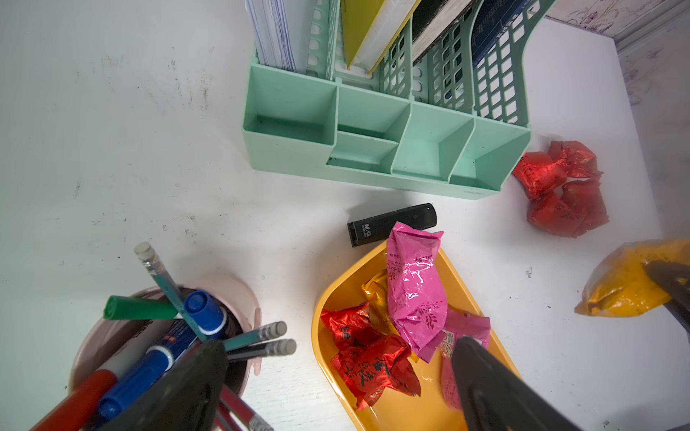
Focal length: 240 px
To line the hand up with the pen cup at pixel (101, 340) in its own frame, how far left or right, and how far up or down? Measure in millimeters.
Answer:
Left 149mm and down 46mm.
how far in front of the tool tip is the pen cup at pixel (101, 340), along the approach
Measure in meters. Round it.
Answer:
0.04m.
